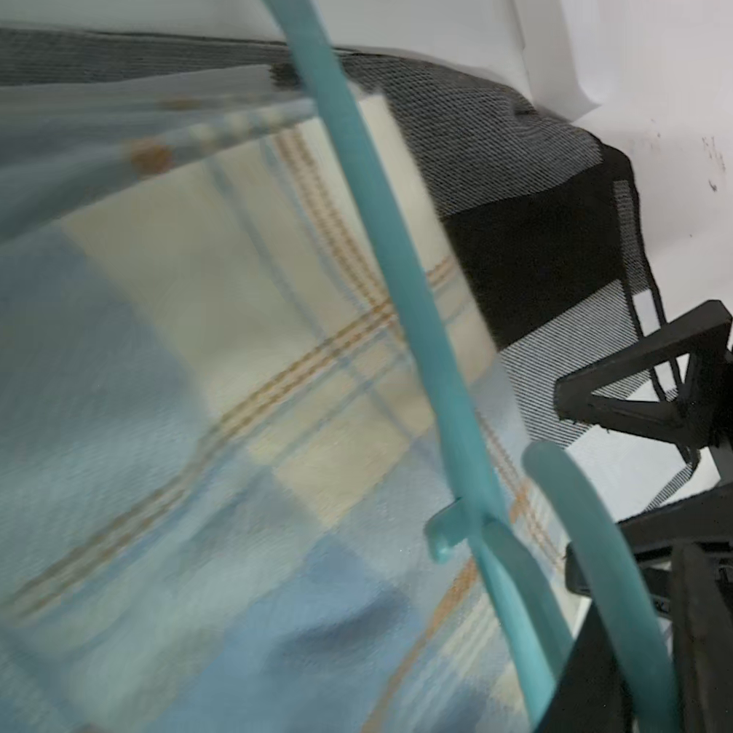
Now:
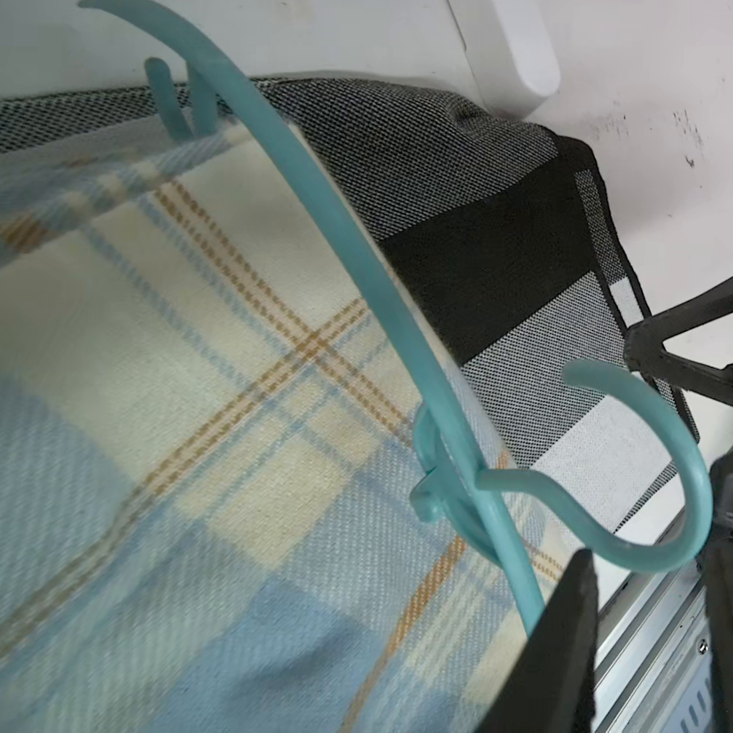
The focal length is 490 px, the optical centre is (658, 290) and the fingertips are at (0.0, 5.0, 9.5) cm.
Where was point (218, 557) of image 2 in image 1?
[280, 508]
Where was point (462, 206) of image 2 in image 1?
[510, 198]
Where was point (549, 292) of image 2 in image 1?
[578, 295]
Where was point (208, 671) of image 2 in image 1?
[257, 624]
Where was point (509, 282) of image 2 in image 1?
[544, 279]
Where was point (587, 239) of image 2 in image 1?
[618, 248]
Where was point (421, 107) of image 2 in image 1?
[483, 97]
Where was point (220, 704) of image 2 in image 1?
[265, 661]
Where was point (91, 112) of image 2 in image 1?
[172, 55]
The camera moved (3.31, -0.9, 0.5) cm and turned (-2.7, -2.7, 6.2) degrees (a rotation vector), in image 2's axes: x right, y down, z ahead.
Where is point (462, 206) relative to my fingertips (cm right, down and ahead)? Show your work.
In image 1: (510, 198)
Lens distortion: small
Corrected for the turn = (510, 198) rotated by (2.7, 2.7, -6.2) degrees = (523, 191)
Parallax in x = 523 - 462 = 61 px
Pixels from centre = 523 - 658 = -135 px
Depth = (focal length · move right - pixels from centre · move ahead) / parallax = (490 · 3.31 - (-135) · 0.5) / 61 = (1621.9 - (-67.5)) / 61 = 1689.4 / 61 = 27.7 cm
Right of the camera ≈ -11.1 cm
Down from the camera ≈ -4.5 cm
Offset = (right, down, depth) - fingertips = (-11.1, -4.5, 27.7) - (0.0, 5.0, 9.5) = (-11.1, -9.5, 18.2) cm
Between the fingers? no
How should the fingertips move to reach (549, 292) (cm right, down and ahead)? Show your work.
In image 1: (578, 295)
Lens distortion: small
Corrected for the turn = (578, 295) rotated by (2.7, 2.7, -6.2) degrees = (601, 279)
Parallax in x = 601 - 549 = 52 px
Pixels from centre = 601 - 658 = -57 px
Depth = (focal length · move right - pixels from centre · move ahead) / parallax = (490 · 3.31 - (-57) · 0.5) / 52 = (1621.9 - (-28.5)) / 52 = 1650.4 / 52 = 31.7 cm
Right of the camera = (x - centre x) · depth / focal length = (549 - 658) · 31.7 / 490 = -7.1 cm
Down from the camera = (y - centre y) · depth / focal length = (292 - 290) · 31.7 / 490 = 0.1 cm
Offset = (right, down, depth) - fingertips = (-7.1, 0.1, 31.7) - (0.0, 5.0, 9.5) = (-7.1, -4.9, 22.2) cm
Between the fingers? no
